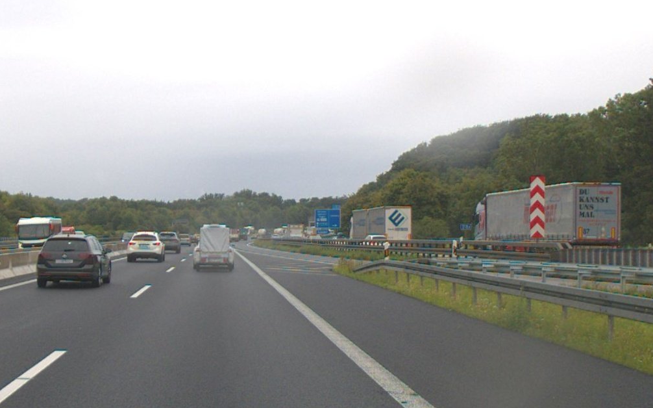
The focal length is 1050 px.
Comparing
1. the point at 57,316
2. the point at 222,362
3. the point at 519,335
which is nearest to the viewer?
the point at 222,362

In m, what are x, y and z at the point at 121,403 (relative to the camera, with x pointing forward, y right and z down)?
(9.53, -1.90, 1.75)

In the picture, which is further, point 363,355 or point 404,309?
point 404,309

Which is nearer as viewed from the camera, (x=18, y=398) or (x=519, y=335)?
(x=18, y=398)

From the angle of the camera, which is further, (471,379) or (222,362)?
(222,362)

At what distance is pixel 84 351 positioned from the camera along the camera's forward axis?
531 inches

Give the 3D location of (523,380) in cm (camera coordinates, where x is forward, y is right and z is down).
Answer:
(1173, 216, 185)

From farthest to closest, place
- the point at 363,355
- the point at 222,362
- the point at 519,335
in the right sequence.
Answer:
the point at 519,335, the point at 363,355, the point at 222,362

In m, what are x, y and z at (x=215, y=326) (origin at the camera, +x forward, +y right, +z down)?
(17.74, -1.88, 1.99)

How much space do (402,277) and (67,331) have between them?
67.1ft

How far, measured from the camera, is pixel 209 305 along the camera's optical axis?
894 inches

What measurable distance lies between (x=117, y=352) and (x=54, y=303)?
9787mm

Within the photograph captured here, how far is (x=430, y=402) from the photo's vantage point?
9.89 m

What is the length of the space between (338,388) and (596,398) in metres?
2.51

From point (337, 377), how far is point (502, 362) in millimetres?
2694

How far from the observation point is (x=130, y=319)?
18718mm

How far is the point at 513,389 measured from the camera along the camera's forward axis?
10916 millimetres

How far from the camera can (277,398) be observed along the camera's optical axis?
989 cm

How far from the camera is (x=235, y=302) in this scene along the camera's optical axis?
78.4ft

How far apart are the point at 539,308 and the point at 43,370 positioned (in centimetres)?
1170

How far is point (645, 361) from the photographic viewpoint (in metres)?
13.4

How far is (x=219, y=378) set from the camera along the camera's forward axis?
11152 millimetres

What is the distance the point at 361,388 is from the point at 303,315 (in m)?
9.63
